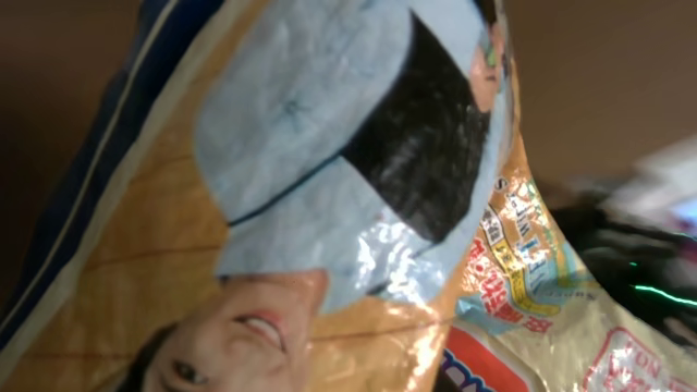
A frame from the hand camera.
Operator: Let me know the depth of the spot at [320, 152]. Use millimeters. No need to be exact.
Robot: 68 mm
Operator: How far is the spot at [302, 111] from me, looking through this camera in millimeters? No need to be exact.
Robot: 68 mm
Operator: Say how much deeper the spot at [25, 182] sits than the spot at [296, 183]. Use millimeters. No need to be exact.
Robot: 210 mm
